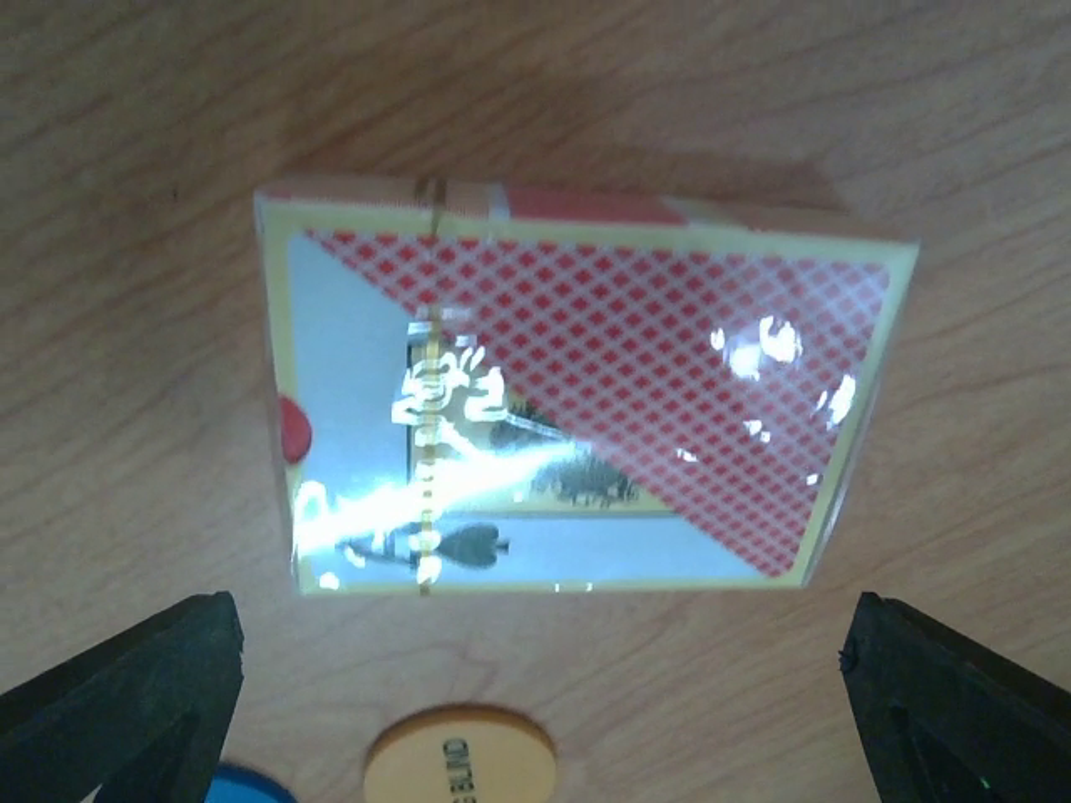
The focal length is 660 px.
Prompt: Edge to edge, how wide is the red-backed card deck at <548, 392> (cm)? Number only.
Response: 9.0

